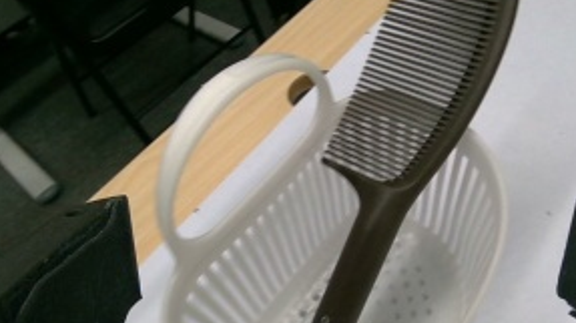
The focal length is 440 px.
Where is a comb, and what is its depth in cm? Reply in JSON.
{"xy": [440, 45], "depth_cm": 17.0}
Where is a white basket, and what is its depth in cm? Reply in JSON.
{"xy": [253, 267], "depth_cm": 19.8}
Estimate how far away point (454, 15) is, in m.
0.165
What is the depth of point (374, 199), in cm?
18.0
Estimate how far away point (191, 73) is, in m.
1.355
